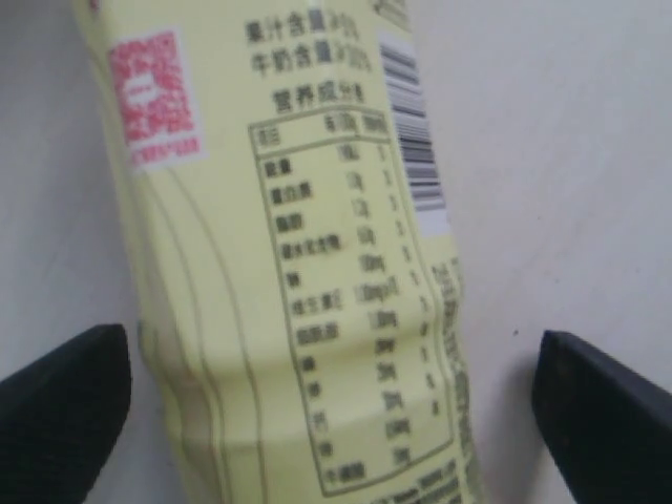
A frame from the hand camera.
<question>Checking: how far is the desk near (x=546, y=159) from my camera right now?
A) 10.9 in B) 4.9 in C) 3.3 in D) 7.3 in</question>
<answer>B)</answer>
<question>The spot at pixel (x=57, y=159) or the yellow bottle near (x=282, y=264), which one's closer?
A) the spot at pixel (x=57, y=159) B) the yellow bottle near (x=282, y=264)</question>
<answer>B)</answer>
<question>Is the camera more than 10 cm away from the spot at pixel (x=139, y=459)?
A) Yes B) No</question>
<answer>A)</answer>
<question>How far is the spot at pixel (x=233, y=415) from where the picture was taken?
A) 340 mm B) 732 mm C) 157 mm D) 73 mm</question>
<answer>D)</answer>
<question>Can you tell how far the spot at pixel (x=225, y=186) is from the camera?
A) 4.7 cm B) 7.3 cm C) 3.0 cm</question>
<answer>B)</answer>
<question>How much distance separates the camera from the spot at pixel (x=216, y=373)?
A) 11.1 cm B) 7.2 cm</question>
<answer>B)</answer>
